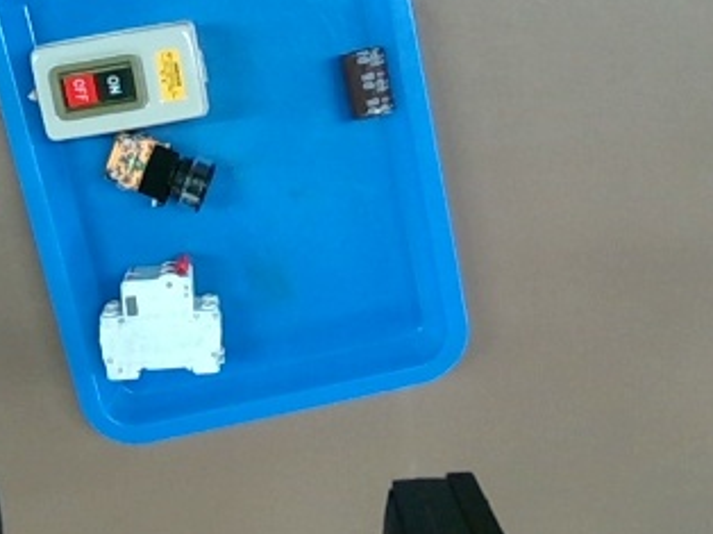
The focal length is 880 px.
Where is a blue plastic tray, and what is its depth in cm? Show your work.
Pixel: (412, 296)
Endpoints: (26, 206), (432, 118)
Size in the image = sqrt((432 - 26)^2 + (206 - 118)^2) = 415 px
Real size: about 26.5 cm
Distance from the camera = focal length * real size / size in the image = 880 * 26.5 / 415 = 56.2 cm
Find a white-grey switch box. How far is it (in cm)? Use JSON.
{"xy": [114, 80], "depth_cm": 52.3}
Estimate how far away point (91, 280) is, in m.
0.594
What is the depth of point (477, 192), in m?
0.596
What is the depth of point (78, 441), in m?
0.623
